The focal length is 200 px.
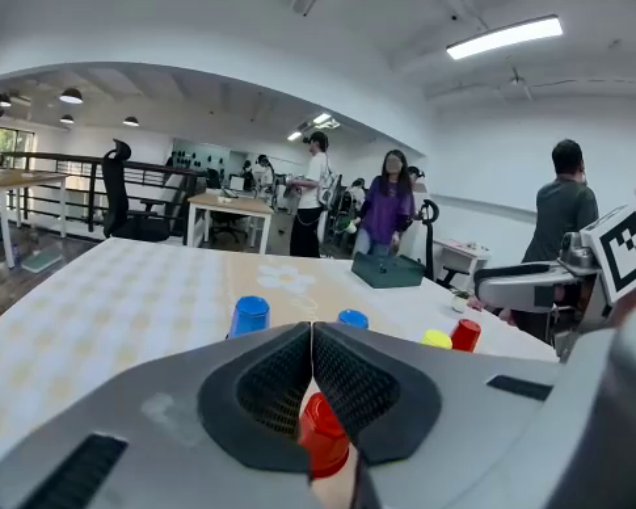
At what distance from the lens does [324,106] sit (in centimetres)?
208.7

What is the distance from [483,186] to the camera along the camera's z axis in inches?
85.88

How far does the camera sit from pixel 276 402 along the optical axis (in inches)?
2.98

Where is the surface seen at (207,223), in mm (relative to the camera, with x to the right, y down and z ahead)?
(-1533, -399, 2477)

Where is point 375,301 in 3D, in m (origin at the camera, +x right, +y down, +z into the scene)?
(0.155, 0.127, 0.523)

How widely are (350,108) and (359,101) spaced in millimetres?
199

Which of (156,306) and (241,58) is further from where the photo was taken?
(241,58)

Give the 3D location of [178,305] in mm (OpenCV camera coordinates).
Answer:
(-244, 97, 304)

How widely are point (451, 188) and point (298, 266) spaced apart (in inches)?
121.15

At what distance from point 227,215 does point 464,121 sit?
158.64 inches

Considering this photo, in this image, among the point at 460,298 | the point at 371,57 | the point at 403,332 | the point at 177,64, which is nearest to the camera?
the point at 403,332

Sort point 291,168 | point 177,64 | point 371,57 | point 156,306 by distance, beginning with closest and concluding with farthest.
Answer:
point 156,306, point 177,64, point 371,57, point 291,168

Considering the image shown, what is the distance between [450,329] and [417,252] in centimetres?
300.0

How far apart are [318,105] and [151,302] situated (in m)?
2.667

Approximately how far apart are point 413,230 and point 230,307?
3424 millimetres

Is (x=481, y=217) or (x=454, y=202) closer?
(x=481, y=217)

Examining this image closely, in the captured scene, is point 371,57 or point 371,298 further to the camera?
point 371,57

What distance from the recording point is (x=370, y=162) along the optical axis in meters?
4.086

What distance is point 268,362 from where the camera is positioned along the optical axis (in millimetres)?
74

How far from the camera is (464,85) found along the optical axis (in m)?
1.827

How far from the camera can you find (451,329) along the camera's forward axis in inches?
17.09

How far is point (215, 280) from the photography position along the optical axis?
0.424 metres

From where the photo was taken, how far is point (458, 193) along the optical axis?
2515 millimetres
